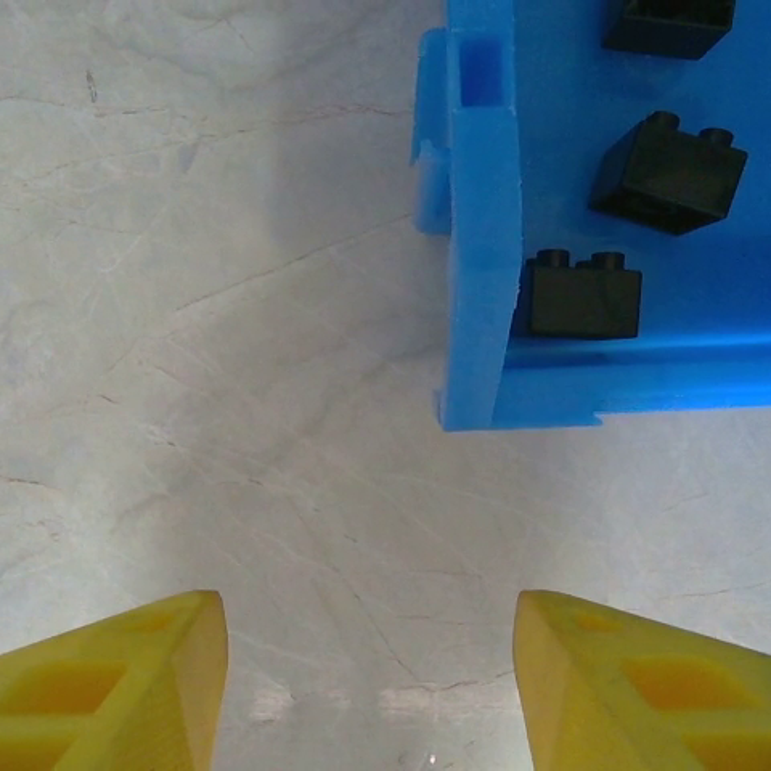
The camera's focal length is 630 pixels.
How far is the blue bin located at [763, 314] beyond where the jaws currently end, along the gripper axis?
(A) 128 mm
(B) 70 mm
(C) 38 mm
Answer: (A) 128 mm
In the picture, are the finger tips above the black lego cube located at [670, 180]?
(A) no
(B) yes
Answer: (A) no
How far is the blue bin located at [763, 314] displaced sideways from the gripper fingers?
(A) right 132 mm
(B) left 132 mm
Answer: (A) right 132 mm
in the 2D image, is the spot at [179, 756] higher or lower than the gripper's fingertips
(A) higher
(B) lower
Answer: (B) lower
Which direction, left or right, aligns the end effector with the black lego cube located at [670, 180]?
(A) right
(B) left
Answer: (A) right
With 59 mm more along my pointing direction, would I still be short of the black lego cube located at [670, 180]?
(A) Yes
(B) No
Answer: (A) Yes
